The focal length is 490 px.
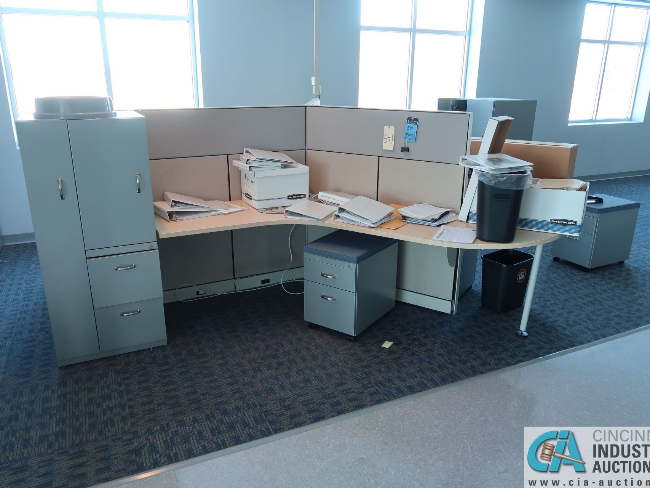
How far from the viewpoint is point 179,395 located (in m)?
2.17

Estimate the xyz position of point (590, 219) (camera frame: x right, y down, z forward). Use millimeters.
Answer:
(1905, -174, 3516)

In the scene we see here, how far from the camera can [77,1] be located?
403cm

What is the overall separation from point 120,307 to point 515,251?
7.50ft

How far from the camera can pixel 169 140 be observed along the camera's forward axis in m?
2.76

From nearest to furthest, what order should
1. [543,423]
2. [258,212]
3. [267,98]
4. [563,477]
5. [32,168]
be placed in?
1. [563,477]
2. [543,423]
3. [32,168]
4. [258,212]
5. [267,98]

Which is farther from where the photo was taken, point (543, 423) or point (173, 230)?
point (173, 230)

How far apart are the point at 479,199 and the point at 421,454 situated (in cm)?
151

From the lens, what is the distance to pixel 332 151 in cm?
307

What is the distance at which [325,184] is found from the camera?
316cm

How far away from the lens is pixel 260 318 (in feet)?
9.45

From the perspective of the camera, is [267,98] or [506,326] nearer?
[506,326]

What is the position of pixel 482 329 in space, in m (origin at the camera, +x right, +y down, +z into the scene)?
(0.89, 0.48, 2.77)

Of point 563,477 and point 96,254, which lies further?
point 96,254

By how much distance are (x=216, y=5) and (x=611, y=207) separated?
361cm

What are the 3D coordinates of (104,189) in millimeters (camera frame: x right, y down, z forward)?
(-1012, -252, 2248)

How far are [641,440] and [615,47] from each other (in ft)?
24.0

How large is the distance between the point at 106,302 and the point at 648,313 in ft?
9.99

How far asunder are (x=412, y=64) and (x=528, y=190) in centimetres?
367

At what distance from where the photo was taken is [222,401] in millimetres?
2139

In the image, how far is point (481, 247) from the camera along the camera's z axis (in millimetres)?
2303

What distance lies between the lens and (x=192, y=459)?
110 centimetres

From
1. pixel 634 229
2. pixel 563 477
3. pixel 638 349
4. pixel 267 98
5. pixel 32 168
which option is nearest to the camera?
pixel 563 477
